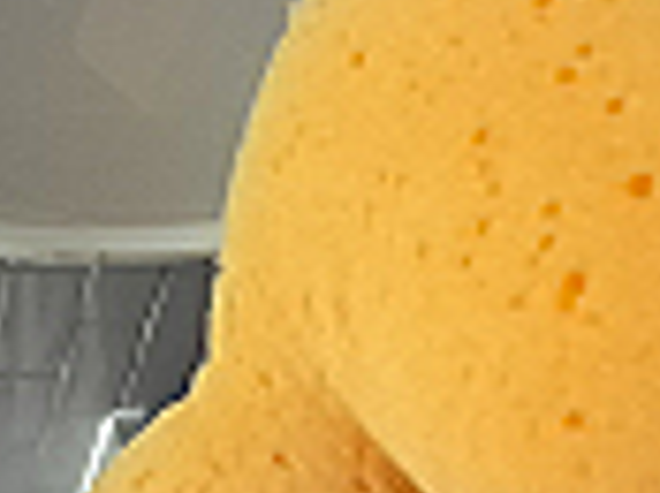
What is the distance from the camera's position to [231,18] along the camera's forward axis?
32.5cm

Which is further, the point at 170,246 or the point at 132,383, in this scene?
the point at 132,383

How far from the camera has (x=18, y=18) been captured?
11.97 inches

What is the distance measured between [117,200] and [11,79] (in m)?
0.073

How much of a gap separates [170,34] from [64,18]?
0.045 meters

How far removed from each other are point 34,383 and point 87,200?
530mm

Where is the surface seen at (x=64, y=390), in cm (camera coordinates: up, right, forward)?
(-17.0, -31.0, 82.7)

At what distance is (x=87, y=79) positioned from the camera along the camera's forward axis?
12.79 inches

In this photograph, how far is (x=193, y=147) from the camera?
1.150ft

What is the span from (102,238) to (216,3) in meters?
0.130

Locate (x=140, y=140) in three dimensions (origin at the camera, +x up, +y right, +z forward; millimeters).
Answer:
(53, -94, 344)

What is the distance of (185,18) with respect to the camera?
32.1 centimetres

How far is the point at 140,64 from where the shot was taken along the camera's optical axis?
327 millimetres

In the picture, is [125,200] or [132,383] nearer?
[125,200]

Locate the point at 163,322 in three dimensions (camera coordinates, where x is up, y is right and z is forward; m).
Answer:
(-0.090, -0.194, 0.814)

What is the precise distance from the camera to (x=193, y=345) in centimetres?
85.6

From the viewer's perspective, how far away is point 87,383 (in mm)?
831

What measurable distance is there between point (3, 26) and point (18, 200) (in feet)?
0.268

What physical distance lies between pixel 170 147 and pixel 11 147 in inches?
2.79

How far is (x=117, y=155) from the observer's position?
34.3cm
